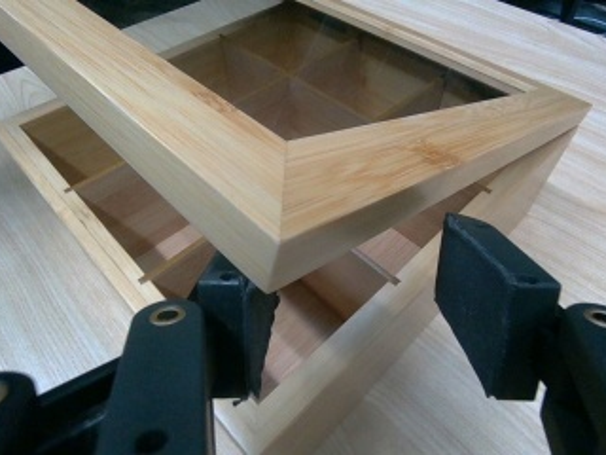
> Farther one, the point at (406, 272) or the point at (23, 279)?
The point at (23, 279)
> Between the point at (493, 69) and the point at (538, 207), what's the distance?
About 10.2 cm
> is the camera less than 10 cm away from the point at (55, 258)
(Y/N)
N
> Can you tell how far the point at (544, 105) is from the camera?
About 20.1 cm
